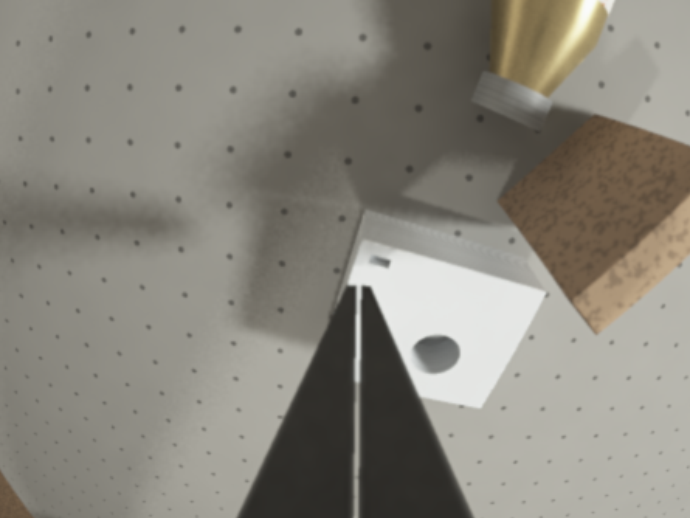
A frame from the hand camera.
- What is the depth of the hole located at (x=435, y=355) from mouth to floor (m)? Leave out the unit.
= 0.023
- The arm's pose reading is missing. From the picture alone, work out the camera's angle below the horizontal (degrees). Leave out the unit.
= 64
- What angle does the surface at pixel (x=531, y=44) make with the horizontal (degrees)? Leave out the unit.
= 29
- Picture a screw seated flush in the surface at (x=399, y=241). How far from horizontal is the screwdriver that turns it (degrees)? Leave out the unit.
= 0
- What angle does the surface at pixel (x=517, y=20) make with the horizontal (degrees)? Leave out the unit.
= 48
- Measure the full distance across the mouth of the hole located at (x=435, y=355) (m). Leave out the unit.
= 0.024
